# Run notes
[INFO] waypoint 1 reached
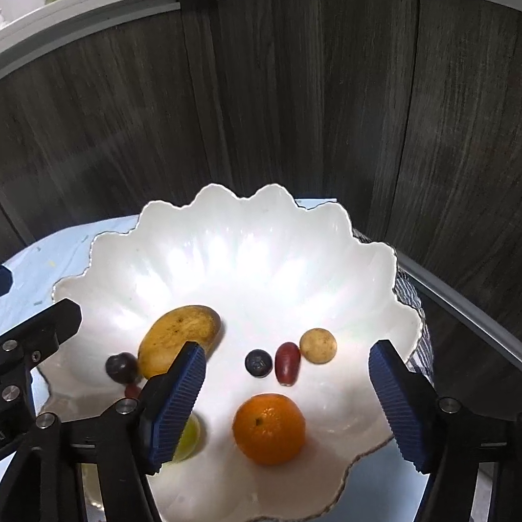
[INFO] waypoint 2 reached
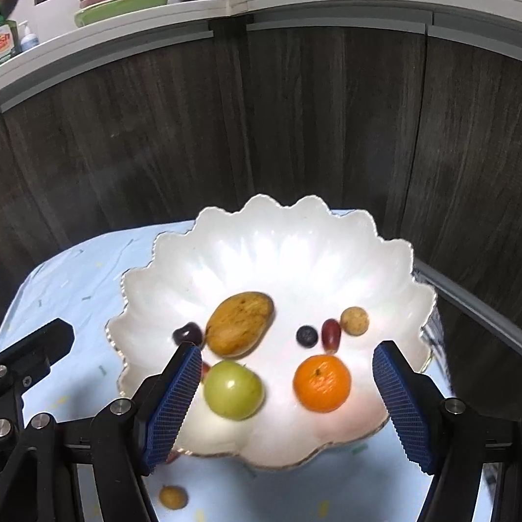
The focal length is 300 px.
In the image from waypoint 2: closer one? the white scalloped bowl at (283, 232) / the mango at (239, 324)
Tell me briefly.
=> The mango is in front.
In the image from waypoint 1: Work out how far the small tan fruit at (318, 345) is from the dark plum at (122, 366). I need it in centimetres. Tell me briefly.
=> Estimated: 15.4 centimeters.
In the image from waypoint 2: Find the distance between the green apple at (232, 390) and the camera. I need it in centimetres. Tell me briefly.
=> About 20.6 centimeters from the camera.
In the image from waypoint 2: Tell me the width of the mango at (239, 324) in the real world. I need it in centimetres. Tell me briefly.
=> I'd estimate 4.9 centimeters.
